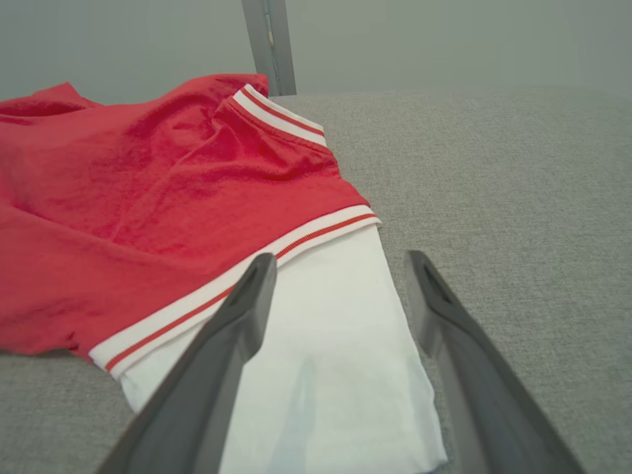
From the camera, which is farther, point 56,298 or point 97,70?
point 97,70

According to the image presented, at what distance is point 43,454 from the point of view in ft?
0.439

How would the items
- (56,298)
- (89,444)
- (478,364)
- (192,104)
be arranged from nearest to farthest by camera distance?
(478,364) < (89,444) < (56,298) < (192,104)

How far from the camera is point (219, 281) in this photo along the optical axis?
173 mm

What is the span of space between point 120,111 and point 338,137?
17.8 centimetres

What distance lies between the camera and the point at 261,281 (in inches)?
3.65

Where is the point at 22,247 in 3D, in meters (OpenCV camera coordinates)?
(-0.163, 0.006, 0.181)

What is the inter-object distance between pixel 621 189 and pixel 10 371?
0.381 m

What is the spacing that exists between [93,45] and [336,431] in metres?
0.794

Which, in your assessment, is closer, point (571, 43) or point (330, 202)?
point (330, 202)

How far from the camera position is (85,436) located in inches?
5.39

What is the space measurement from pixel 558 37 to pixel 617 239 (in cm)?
65.3

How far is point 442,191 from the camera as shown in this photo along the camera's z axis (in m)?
0.221

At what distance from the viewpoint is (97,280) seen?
6.78 inches

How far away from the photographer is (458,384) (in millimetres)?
68

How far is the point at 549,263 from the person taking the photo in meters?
0.175

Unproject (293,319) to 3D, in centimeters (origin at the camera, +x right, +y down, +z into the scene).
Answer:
(-1.1, 4.0, 15.9)

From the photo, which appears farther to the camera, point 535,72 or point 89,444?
point 535,72

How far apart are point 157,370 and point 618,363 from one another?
0.682 ft

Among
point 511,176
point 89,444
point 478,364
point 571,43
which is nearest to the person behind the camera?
point 478,364

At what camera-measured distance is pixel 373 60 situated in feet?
2.114

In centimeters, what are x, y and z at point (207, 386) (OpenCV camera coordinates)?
(-2.2, 3.0, 6.5)

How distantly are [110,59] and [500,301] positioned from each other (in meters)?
0.787
